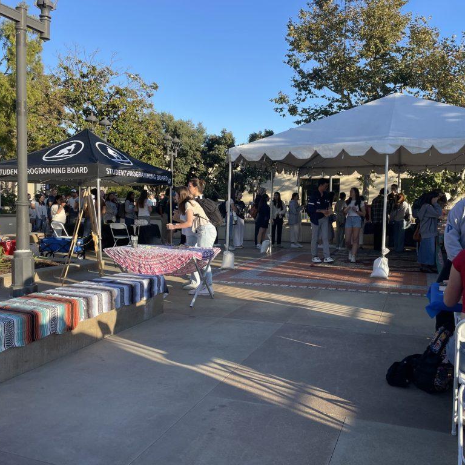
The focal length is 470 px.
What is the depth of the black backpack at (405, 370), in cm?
404.3
